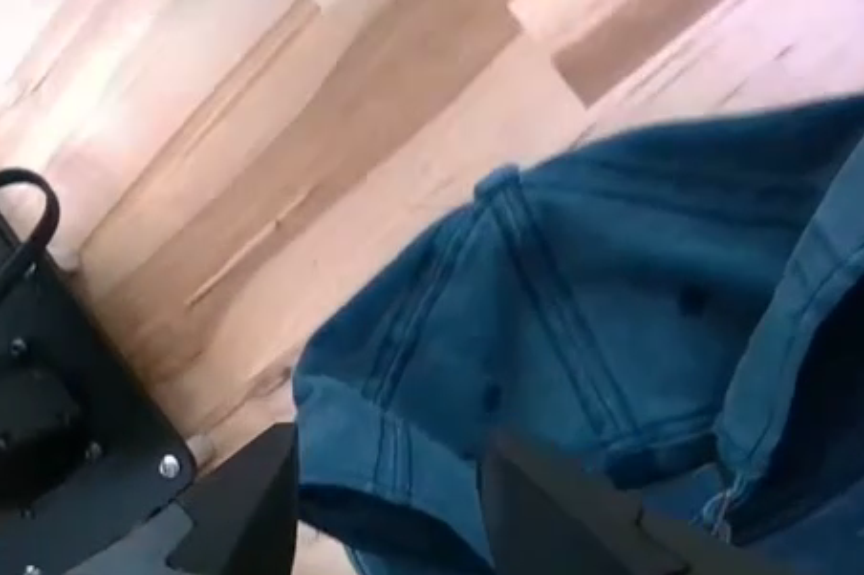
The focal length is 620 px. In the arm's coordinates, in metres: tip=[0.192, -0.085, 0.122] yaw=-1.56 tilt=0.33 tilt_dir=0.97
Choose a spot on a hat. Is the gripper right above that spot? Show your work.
Hat: pixel (645, 289)
Where the gripper would land: (457, 354)
Gap right in the picture ~ 0.059 m
Gap up in the picture ~ 0.023 m
Picture right, in the arm's axes = (cos(yaw), sin(yaw)) = (cos(-1.56), sin(-1.56)) = (0.011, -1.000)
Picture up, in the arm's axes = (-sin(yaw), cos(yaw)) = (1.000, 0.011)
Move = gap right * picture right + gap up * picture up = 0.059 * (0.011, -1.000) + 0.023 * (1.000, 0.011) = (0.024, -0.059) m
Target = tip + move = (0.192, -0.085) + (0.024, -0.059) = (0.216, -0.144) m
Length of the move = sqrt(0.024**2 + (-0.059)**2) = 0.064 m
Lined up (within 0.02 m)? 0.064 >= 0.02, so no
